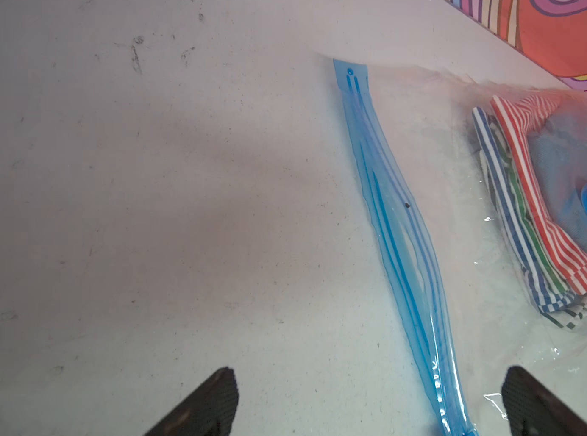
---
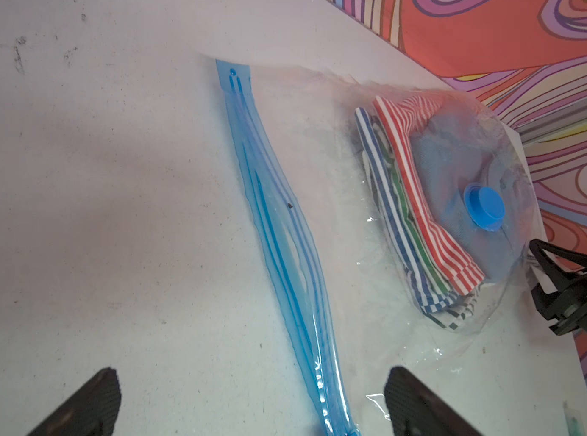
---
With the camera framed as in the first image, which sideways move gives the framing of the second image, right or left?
right
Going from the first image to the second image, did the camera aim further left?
no
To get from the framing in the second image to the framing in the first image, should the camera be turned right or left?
left
